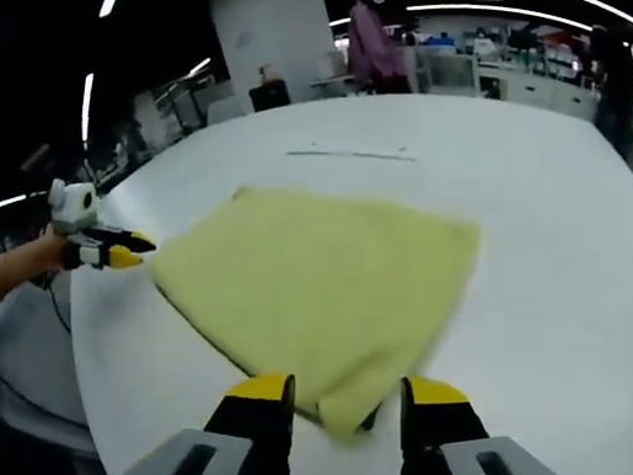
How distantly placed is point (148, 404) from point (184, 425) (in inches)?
2.12

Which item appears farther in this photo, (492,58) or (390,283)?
(492,58)

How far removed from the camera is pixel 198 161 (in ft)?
2.54

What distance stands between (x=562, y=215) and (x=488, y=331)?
0.617ft

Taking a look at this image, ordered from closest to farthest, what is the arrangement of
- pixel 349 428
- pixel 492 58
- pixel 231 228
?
1. pixel 349 428
2. pixel 231 228
3. pixel 492 58

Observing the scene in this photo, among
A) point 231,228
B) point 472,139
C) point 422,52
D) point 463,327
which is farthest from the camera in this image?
point 422,52

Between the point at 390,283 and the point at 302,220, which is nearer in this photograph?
the point at 390,283

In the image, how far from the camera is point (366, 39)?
4.371 ft

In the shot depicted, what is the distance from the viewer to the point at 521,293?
0.15 metres

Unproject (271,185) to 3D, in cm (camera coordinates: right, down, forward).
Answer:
(-7.5, -8.6, 42.0)

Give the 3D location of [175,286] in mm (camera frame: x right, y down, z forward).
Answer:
(-164, 52, 266)

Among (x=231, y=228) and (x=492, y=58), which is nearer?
(x=231, y=228)

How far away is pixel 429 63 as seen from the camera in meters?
1.68

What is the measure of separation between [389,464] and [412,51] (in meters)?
2.52

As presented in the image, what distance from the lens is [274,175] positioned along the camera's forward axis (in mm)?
452

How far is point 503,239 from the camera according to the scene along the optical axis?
7.78 inches

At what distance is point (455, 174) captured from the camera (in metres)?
0.31

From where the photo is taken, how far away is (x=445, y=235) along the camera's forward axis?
21.7cm

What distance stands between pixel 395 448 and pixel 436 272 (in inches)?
5.24

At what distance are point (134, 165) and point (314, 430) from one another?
582.5cm

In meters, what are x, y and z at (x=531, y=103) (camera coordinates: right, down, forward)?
(1.578, -1.074, 1.279)

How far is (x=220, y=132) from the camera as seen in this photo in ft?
3.94

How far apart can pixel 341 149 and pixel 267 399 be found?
45.4 centimetres
